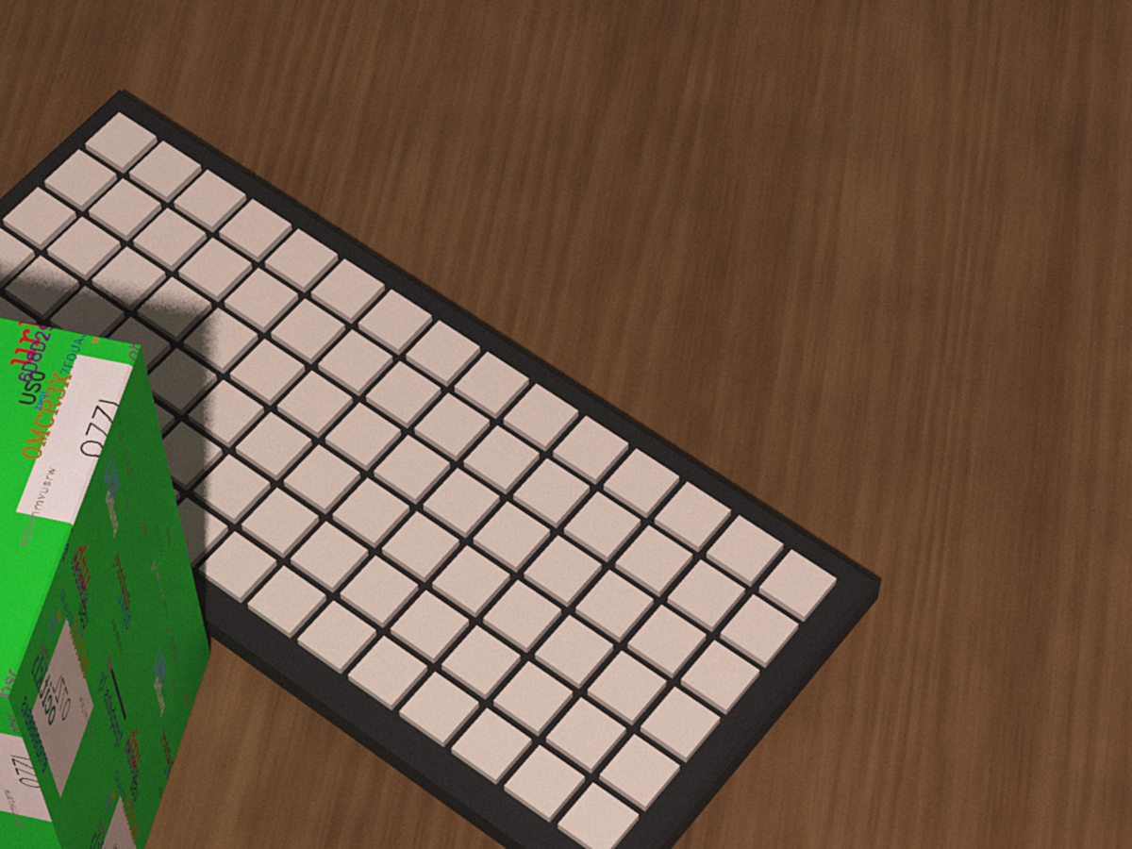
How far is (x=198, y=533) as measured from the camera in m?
0.89

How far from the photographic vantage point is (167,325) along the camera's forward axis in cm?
92.6

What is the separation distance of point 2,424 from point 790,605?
250mm

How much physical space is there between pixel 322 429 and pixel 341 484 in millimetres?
21

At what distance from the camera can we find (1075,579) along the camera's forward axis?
89.5 centimetres

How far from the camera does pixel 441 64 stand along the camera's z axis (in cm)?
100.2

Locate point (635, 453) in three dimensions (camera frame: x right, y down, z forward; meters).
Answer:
(0.021, 0.009, 0.900)

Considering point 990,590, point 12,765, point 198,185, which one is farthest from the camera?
point 198,185

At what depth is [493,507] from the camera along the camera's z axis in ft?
2.93

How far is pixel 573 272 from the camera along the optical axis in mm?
956

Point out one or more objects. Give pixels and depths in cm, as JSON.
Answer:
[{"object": "keyboard", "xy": [426, 505], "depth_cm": 89.0}]

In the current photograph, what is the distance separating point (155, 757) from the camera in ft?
2.76

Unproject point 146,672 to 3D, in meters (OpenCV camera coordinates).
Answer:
(-0.113, 0.067, 0.814)

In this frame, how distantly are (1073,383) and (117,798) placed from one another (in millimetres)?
324

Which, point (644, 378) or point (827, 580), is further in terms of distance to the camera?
point (644, 378)

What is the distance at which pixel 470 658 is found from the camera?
0.86 metres

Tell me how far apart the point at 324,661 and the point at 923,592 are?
17.8 centimetres

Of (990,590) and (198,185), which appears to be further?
(198,185)
